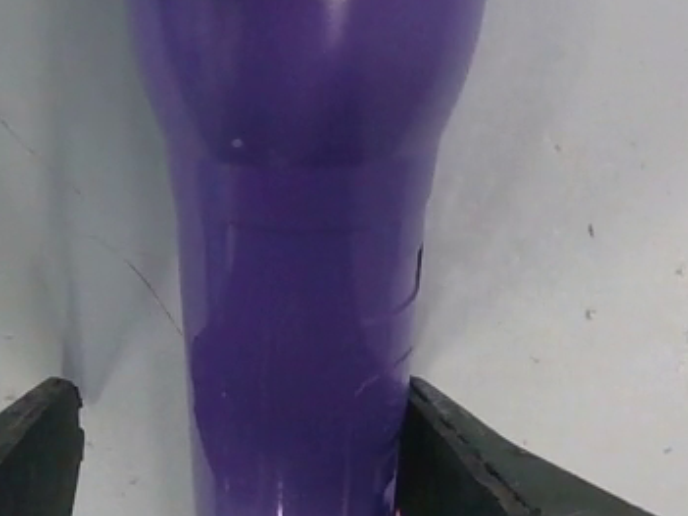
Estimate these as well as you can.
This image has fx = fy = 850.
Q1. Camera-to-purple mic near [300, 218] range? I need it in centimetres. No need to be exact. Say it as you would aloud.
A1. ten centimetres

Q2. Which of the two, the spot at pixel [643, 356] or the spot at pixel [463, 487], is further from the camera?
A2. the spot at pixel [643, 356]

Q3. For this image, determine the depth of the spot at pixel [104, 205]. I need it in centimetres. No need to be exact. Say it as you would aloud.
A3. fourteen centimetres

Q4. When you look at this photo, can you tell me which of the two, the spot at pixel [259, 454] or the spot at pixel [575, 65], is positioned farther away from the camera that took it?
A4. the spot at pixel [575, 65]

